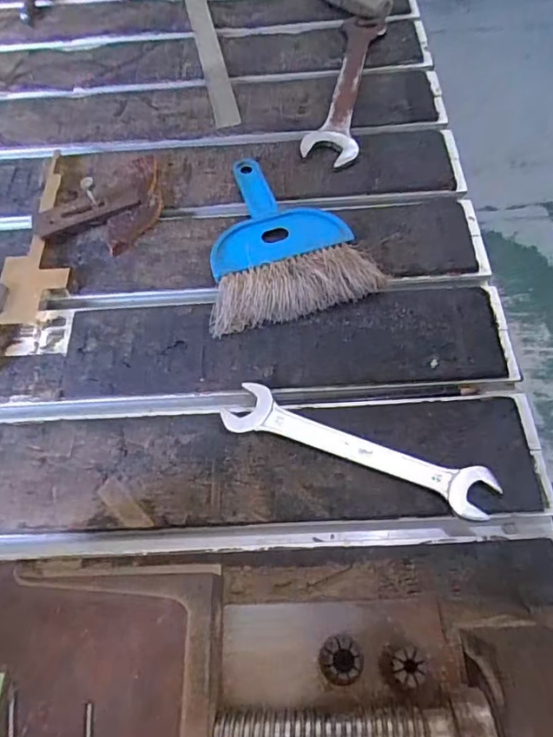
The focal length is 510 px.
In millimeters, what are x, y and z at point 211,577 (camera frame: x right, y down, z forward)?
(-30, 97, 238)

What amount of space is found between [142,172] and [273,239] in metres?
0.159

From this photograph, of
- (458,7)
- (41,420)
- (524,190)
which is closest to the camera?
(41,420)

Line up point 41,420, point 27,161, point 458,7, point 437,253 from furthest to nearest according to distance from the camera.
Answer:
point 458,7 > point 27,161 > point 437,253 > point 41,420

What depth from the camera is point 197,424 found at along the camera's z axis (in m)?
0.379

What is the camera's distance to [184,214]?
486mm

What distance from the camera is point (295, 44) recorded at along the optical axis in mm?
602

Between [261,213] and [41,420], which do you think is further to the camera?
[261,213]

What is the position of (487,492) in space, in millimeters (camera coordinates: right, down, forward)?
(140, 82, 340)

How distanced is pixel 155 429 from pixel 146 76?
44.1 cm

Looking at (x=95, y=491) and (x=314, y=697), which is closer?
(x=314, y=697)

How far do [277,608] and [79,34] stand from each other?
0.706 metres

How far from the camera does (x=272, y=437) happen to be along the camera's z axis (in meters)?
0.368

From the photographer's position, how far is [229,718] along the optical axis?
0.727ft

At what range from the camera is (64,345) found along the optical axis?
423mm

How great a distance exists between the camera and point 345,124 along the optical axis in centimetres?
51.8

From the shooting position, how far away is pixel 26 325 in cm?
42.9

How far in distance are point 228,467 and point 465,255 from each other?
267 millimetres

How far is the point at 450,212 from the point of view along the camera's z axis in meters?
0.462

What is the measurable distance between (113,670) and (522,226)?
1.526 metres

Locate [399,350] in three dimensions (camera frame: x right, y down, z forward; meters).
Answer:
(0.096, -0.014, 0.398)

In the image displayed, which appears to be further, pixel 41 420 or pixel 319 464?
pixel 41 420

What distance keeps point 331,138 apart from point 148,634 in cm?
45.9
